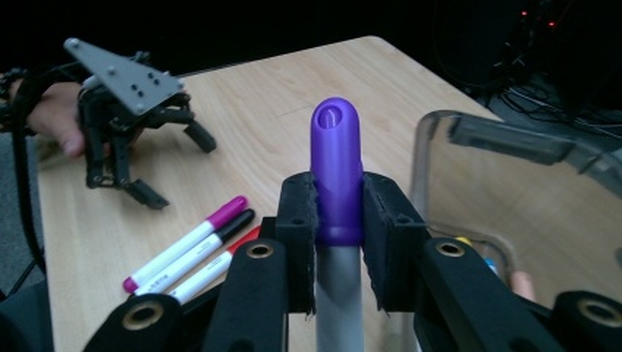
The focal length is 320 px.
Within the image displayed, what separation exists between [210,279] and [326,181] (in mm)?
214

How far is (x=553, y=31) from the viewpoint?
1.639 m

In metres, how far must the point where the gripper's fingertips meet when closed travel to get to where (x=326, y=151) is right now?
0.016

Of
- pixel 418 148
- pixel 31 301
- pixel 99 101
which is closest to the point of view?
pixel 418 148

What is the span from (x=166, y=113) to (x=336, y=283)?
316 millimetres

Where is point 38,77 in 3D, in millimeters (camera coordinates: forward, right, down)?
(309, -265, -97)

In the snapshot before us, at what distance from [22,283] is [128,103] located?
94.1 cm

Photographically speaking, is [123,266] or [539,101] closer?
[123,266]

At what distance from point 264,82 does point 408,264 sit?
1.555 ft

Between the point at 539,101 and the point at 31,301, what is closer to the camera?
the point at 31,301

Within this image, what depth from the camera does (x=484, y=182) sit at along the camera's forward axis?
1.034 feet

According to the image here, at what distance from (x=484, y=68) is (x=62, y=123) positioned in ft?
5.453

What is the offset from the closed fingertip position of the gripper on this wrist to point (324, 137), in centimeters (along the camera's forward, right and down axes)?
(0.5, -0.3, -2.1)

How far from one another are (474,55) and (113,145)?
1593 mm

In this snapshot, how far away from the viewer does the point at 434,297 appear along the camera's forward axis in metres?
0.063

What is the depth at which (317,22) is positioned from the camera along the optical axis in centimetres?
144.9

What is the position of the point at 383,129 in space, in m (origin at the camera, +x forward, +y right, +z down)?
(0.455, 0.104, -0.066)

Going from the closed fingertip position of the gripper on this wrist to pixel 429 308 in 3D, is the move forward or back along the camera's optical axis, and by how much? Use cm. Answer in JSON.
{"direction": "back", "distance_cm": 4.3}

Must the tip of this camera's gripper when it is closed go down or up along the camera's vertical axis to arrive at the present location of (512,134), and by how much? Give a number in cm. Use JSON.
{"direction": "up", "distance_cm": 4.3}

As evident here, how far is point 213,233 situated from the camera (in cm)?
30.8

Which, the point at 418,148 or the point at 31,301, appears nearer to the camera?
the point at 418,148

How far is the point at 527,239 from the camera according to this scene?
0.326 metres

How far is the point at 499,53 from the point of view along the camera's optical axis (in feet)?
4.866

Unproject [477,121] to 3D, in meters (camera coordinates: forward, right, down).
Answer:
(0.274, 0.144, -0.048)

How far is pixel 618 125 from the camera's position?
1584 millimetres

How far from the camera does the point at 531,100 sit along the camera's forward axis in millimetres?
1680

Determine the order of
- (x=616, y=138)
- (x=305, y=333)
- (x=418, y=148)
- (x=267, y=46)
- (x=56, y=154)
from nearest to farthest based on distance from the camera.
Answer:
(x=418, y=148), (x=305, y=333), (x=56, y=154), (x=267, y=46), (x=616, y=138)
